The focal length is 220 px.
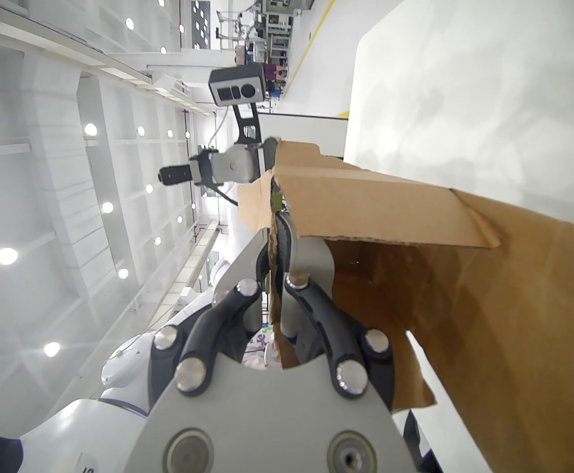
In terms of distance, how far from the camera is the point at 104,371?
1.315 ft

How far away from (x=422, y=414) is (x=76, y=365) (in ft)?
18.873

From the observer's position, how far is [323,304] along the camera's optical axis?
0.246 feet

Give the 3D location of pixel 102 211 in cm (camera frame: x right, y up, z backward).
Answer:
(-382.1, 34.1, -449.5)

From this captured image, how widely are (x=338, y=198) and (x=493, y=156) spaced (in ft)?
0.731

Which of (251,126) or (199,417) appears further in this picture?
(251,126)

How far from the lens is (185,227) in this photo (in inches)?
280.94

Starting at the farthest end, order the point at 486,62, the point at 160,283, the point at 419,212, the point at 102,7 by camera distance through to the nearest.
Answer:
the point at 160,283, the point at 102,7, the point at 486,62, the point at 419,212

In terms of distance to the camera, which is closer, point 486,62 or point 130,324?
point 486,62

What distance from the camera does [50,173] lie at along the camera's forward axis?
11.008ft

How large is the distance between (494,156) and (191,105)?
772.4 cm

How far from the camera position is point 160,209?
6131 mm

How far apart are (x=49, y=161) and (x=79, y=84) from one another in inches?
71.50

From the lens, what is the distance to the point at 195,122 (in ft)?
22.542

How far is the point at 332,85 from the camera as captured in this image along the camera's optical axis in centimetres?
242.0

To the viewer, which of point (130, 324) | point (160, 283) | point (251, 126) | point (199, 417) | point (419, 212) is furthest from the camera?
point (160, 283)

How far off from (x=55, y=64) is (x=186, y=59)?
2.814 m

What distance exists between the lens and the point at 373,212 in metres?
0.082

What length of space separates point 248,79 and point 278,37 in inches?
236.16

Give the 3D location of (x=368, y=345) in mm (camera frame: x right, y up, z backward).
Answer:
(29, -38, -66)

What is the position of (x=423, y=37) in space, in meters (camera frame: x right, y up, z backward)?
(0.200, 0.259, -0.264)

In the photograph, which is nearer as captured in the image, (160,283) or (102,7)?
(102,7)

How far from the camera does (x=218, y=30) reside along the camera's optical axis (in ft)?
17.113
